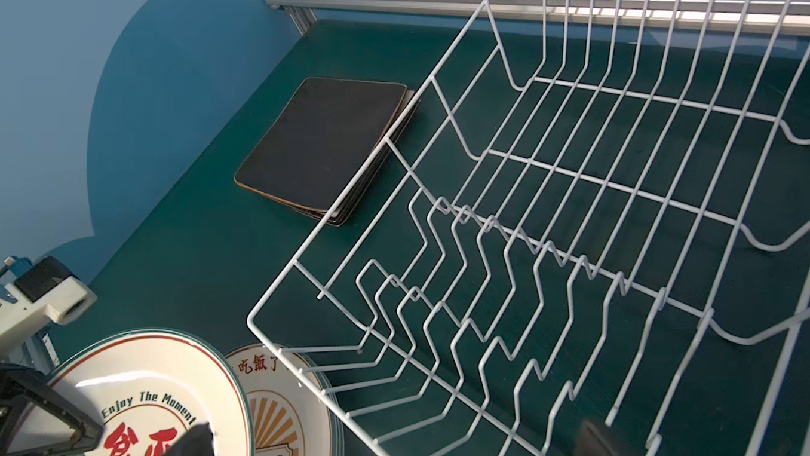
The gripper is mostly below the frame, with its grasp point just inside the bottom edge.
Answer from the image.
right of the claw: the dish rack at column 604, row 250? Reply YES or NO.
YES

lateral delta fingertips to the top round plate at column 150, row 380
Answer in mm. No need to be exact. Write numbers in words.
Left one hundred sixty-nine millimetres

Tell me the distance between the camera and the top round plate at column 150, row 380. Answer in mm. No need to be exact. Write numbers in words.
Two hundred ninety-three millimetres

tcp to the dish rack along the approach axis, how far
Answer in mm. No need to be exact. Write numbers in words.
Two hundred thirty-three millimetres

